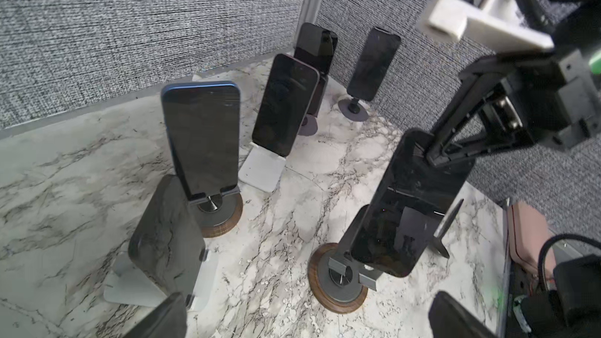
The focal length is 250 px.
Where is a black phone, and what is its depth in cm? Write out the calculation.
Location: (201, 107)
Edges: (169, 141), (238, 140)
Apparent size = √((238 − 169)² + (141 − 140)²) = 69 px
Real size ≈ 7.0 cm
Distance = focal length × real size ÷ apparent size = 250 × 7.0 ÷ 69 = 25.4 cm
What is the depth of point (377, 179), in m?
0.53
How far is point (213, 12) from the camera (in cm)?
53.2
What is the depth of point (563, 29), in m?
0.19
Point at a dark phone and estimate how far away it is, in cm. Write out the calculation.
Location: (416, 191)
Edges: (377, 188), (440, 221)
Apparent size = √((440 − 377)² + (221 − 188)²) = 71 px
Real size ≈ 7.0 cm
Distance = focal length × real size ÷ apparent size = 250 × 7.0 ÷ 71 = 24.6 cm
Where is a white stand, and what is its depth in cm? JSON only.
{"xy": [260, 170], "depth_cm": 43.5}
